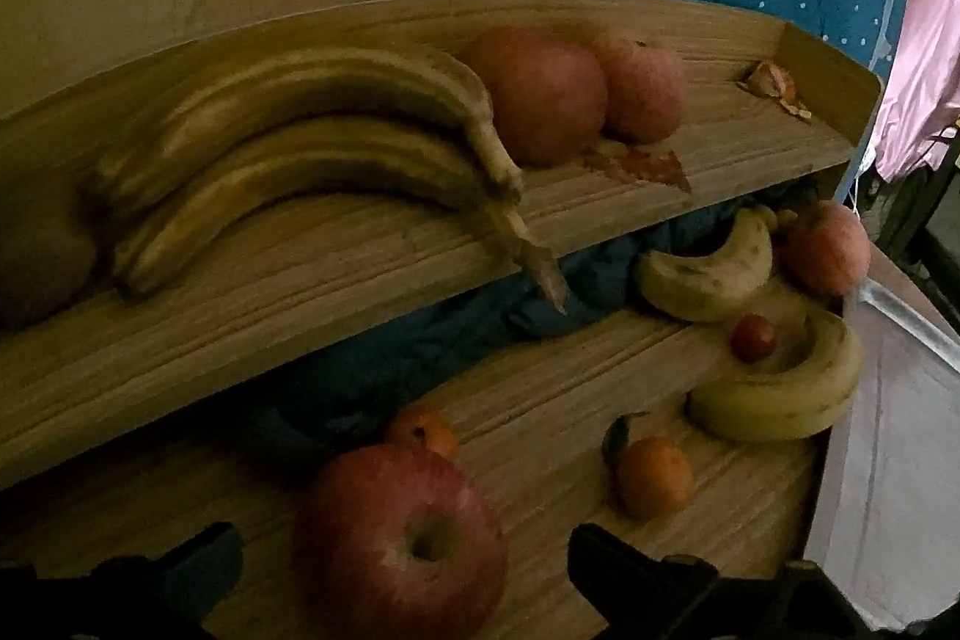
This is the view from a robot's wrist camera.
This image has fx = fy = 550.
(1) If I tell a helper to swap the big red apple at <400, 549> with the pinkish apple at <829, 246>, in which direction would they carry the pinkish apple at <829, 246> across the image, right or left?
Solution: Left.
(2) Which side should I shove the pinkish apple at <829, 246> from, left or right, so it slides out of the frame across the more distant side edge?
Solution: Right.
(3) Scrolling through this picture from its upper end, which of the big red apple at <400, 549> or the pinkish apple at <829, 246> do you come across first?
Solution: The pinkish apple.
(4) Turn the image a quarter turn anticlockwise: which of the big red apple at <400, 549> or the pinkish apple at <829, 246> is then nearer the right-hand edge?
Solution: The big red apple.
